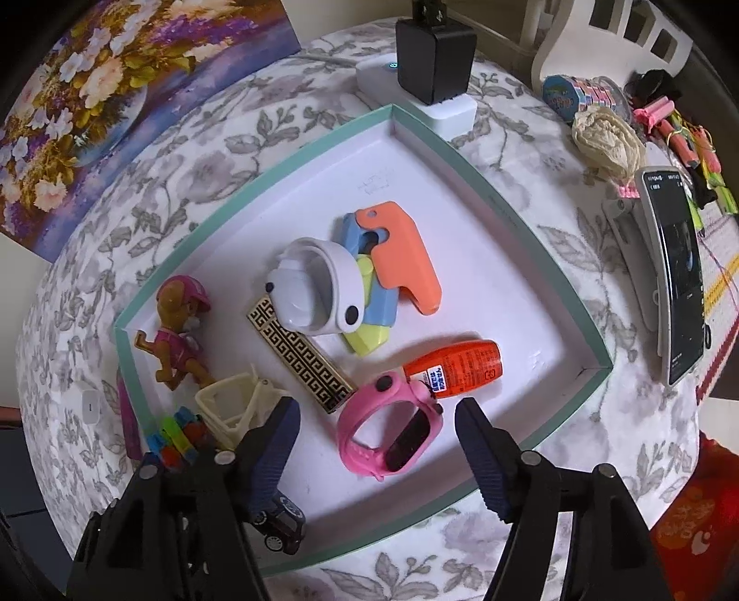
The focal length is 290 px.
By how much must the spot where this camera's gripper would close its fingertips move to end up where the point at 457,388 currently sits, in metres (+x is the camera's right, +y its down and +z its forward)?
(0.042, -0.004, 0.013)

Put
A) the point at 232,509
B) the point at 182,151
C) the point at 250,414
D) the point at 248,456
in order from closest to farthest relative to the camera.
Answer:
the point at 232,509
the point at 248,456
the point at 250,414
the point at 182,151

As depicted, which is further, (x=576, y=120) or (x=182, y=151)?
(x=182, y=151)

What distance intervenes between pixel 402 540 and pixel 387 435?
0.079 m

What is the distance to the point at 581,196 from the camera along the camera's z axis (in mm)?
167

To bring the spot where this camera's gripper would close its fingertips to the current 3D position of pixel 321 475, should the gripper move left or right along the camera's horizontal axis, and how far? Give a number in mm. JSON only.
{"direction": "left", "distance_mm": 35}

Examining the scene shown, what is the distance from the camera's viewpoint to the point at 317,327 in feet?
0.483

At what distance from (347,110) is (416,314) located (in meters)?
0.196

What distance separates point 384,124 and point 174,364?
0.227m

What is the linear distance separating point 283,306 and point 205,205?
0.152 m

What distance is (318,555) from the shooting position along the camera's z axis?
13.5 cm

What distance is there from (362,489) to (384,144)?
24.6cm

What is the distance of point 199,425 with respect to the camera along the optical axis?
13.3cm

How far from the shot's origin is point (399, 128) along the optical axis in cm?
17.8

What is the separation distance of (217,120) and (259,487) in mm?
355

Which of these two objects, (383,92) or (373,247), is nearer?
(373,247)

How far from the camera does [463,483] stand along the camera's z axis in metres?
0.141

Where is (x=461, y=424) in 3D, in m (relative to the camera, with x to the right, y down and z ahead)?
(0.034, 0.038, 0.102)

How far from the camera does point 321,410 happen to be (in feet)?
0.546

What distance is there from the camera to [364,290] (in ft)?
0.509

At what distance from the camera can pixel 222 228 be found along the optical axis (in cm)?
18.0

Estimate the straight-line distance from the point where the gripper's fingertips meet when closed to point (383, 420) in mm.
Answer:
38

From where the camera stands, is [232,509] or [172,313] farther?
[172,313]

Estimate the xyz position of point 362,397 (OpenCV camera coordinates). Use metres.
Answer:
(-0.006, 0.034, 0.132)

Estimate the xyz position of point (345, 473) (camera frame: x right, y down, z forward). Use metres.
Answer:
(-0.018, 0.092, 0.160)

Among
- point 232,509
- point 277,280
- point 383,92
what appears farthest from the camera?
point 383,92

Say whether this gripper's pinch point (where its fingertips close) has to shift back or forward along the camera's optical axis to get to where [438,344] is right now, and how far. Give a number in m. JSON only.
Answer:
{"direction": "forward", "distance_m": 0.035}
